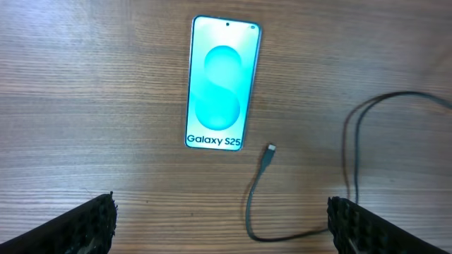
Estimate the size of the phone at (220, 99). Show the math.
True size ~ 14.3 cm
Endpoints: (217, 148), (227, 19)
Apparent size = sqrt((227 - 217)**2 + (148 - 19)**2) = 129 px
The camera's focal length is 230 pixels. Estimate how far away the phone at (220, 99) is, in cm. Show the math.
Distance from the camera = focal length * true size / apparent size = 230 * 14.3 / 129 = 25.5 cm
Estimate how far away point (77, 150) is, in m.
0.27
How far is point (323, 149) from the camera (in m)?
0.30
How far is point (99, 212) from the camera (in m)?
0.09
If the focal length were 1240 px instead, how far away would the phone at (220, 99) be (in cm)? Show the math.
Distance from the camera = focal length * true size / apparent size = 1240 * 14.3 / 129 = 137.5 cm
